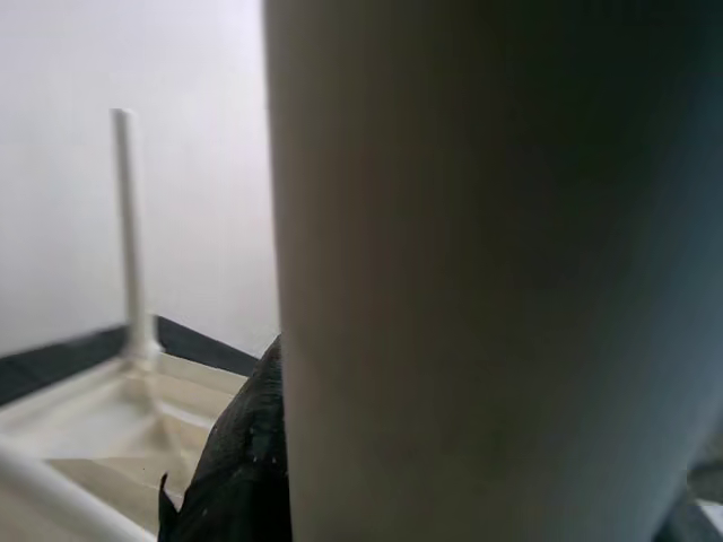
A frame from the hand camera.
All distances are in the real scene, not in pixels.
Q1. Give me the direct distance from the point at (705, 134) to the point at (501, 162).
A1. ~2.1 centimetres

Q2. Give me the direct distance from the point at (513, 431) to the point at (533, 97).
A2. ~3.7 centimetres

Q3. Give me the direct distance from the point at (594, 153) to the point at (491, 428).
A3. ~3.3 centimetres

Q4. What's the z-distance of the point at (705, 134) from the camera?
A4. ~4.6 centimetres

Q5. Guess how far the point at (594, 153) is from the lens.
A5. ~4.5 centimetres

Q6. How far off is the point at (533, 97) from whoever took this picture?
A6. ~4.4 centimetres

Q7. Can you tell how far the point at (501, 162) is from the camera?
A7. ~4.6 centimetres

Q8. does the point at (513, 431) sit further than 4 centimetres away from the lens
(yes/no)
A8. yes

